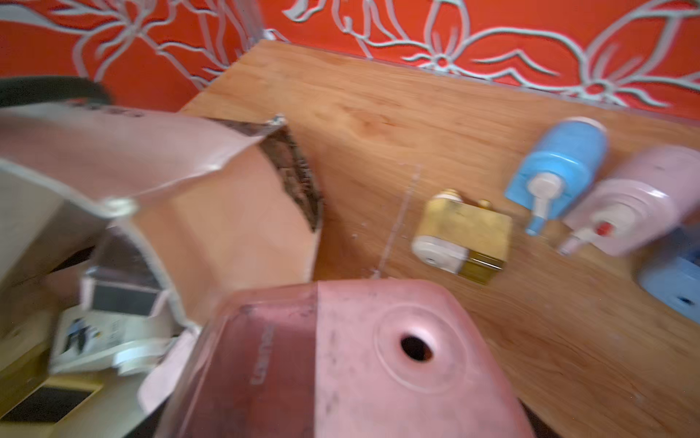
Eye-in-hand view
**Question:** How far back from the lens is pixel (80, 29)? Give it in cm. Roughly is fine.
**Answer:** Maybe 43cm.

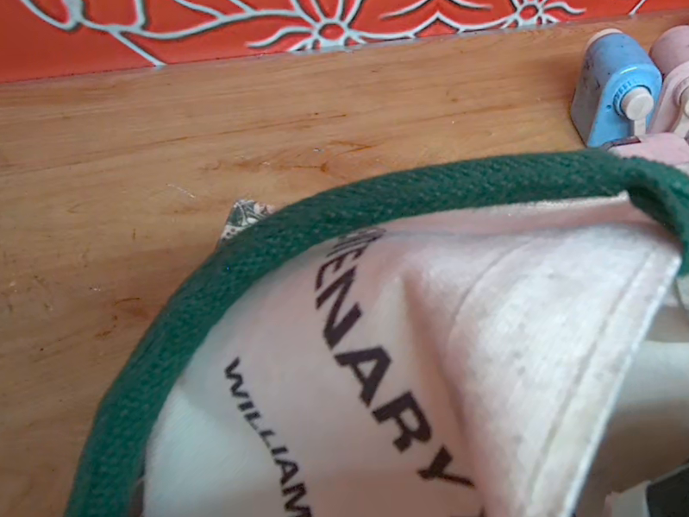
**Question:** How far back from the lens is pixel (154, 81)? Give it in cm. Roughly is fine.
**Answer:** Maybe 56cm.

